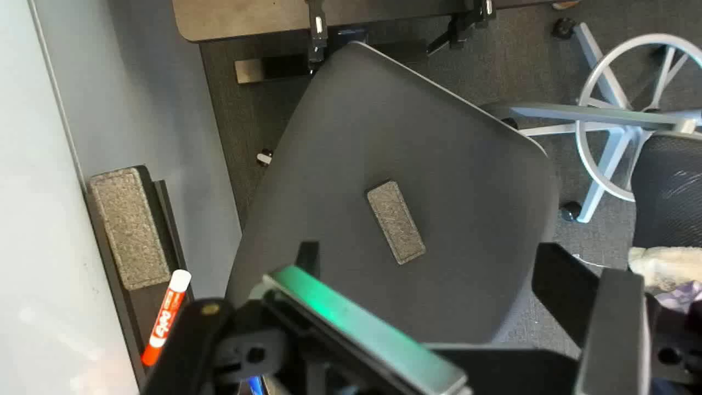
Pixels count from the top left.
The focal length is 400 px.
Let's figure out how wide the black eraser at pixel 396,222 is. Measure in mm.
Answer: 53 millimetres
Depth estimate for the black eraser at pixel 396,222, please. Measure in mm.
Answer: 633 millimetres
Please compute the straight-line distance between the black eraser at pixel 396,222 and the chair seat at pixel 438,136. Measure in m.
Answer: 0.147 metres
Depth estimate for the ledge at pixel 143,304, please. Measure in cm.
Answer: 45.3 centimetres
